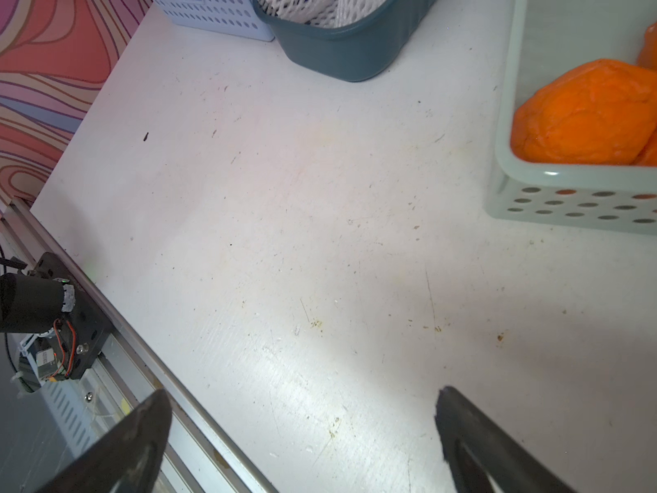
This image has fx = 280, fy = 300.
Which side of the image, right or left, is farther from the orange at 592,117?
Left.
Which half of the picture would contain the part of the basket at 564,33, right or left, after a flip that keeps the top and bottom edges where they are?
Left.
